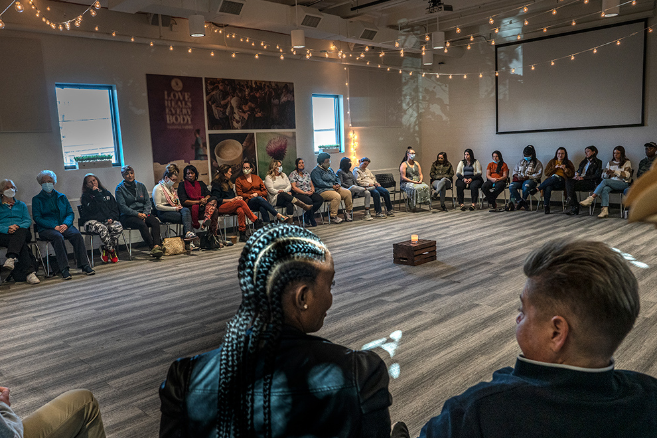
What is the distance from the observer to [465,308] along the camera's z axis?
4.35 meters

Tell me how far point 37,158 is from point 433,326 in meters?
6.12

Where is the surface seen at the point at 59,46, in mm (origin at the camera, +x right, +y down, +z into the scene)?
(-3753, -2409, 7442)

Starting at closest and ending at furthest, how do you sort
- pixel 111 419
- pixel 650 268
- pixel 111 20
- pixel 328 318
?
pixel 111 419
pixel 328 318
pixel 650 268
pixel 111 20

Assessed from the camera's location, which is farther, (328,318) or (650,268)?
(650,268)

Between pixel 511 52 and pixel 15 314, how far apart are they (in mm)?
10286

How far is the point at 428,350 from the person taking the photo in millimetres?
3492

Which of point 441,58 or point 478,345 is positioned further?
point 441,58

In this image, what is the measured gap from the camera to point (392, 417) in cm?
264

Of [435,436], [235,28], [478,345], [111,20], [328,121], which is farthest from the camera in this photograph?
[328,121]

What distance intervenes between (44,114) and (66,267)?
2.38m

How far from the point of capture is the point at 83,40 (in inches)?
303

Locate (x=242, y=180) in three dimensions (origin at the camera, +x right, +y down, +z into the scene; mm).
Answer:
(-1451, -642, 8927)

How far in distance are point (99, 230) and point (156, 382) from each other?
4.39 m

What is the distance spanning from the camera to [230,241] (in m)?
8.42

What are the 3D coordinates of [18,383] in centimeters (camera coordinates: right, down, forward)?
(-193, 102, 327)

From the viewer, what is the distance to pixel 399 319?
4.14m

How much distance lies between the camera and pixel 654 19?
928cm

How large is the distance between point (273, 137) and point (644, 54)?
6905 mm

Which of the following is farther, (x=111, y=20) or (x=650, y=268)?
(x=111, y=20)

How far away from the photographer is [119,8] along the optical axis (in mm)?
7242

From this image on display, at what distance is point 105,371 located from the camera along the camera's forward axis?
3.41 m

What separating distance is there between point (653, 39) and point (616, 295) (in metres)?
10.4
